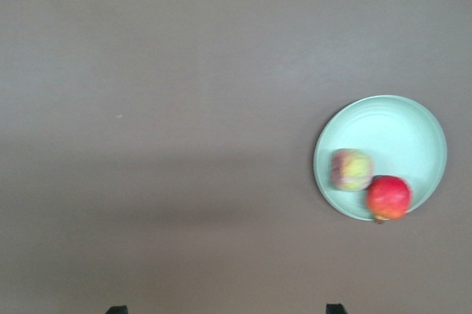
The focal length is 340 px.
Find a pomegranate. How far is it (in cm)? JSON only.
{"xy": [388, 196], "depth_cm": 55.2}
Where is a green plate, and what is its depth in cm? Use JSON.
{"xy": [392, 128], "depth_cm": 59.0}
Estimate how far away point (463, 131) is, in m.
0.585
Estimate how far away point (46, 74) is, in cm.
62.2
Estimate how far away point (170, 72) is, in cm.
60.3
